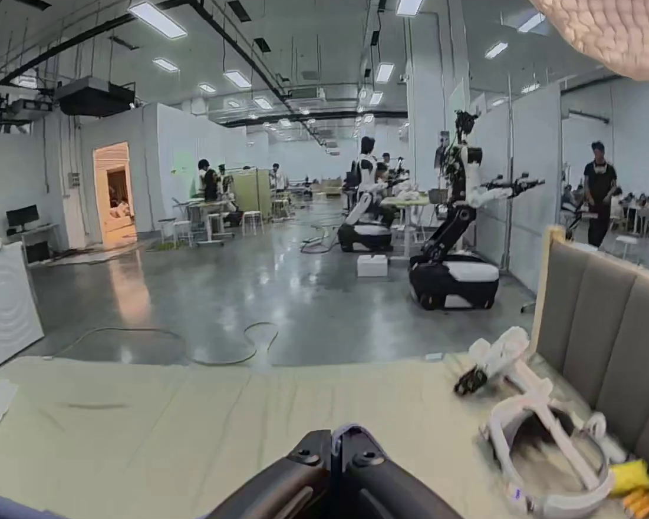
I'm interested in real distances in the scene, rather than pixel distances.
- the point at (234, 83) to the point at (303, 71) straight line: 1.63 metres.
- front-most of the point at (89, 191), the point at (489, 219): The point at (489, 219).
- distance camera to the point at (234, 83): 6.65 metres.
